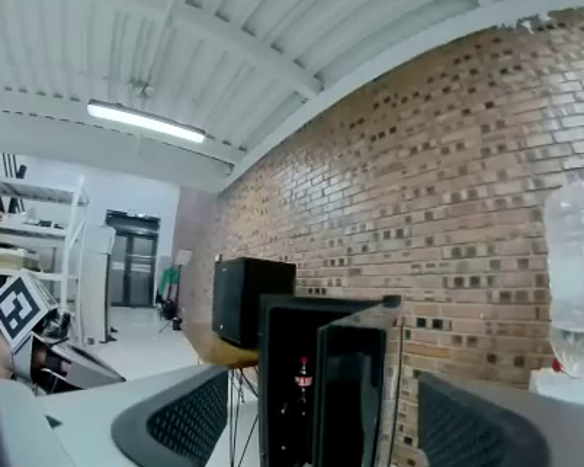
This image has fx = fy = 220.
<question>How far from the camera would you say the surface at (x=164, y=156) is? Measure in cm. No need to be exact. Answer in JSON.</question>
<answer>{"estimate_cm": 294}</answer>
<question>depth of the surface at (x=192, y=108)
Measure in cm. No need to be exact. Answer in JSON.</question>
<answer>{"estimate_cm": 237}</answer>
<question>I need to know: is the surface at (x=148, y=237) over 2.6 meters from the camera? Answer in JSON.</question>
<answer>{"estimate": true}</answer>
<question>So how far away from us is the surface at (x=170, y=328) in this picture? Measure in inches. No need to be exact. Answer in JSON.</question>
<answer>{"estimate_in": 167}</answer>
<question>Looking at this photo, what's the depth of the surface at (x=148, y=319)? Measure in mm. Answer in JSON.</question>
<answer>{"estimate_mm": 4719}</answer>
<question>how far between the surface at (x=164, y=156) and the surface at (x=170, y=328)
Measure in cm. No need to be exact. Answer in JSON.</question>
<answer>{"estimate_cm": 344}</answer>
